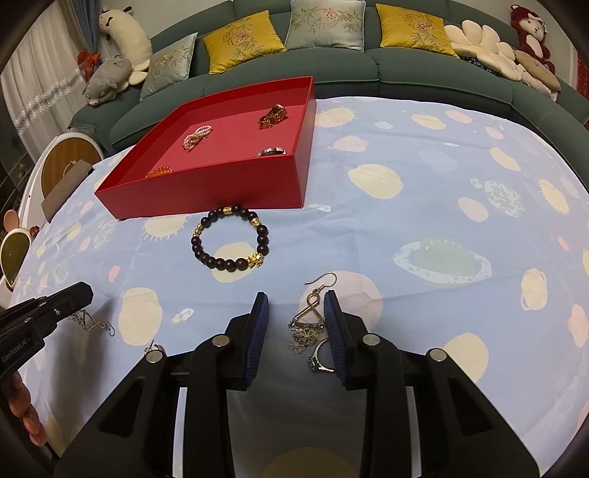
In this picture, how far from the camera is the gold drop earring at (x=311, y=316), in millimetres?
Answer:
Roughly 122 mm.
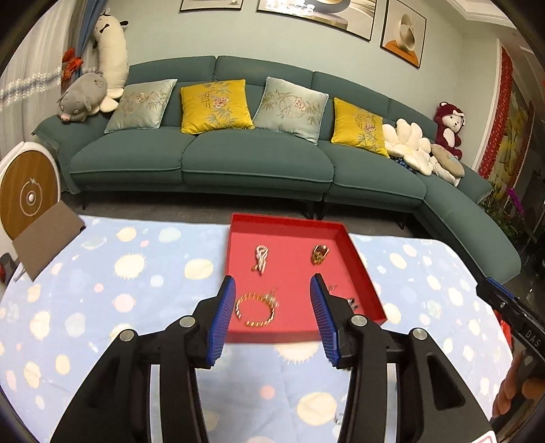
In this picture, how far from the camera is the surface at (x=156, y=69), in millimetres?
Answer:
Roughly 1012 mm.
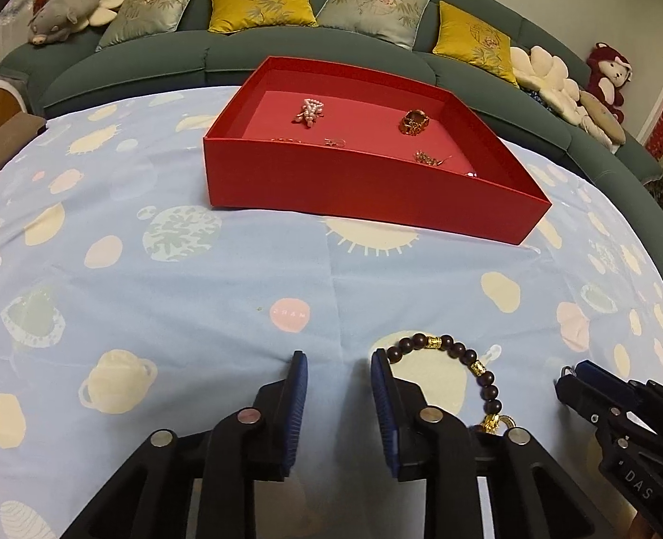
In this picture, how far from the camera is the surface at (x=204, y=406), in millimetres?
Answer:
Roughly 105 mm.
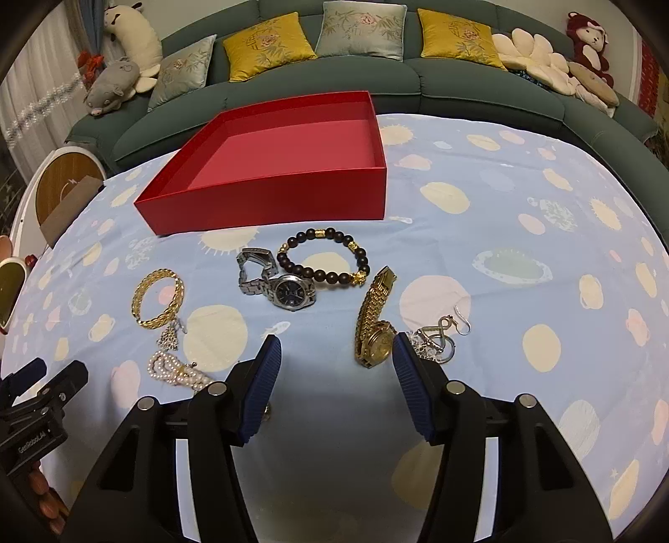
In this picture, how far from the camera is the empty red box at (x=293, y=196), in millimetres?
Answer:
Roughly 188 mm.
